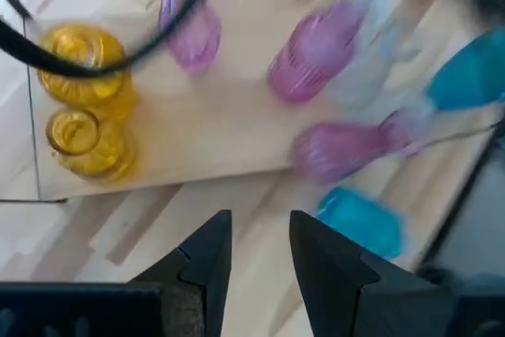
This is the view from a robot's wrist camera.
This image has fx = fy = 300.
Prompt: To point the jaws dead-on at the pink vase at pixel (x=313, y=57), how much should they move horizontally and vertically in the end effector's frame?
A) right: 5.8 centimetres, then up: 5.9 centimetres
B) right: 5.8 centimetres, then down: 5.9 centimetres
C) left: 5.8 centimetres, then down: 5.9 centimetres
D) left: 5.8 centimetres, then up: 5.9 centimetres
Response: A)

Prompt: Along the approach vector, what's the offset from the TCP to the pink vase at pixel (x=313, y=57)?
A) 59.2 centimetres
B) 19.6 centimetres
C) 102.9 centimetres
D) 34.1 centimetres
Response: B)

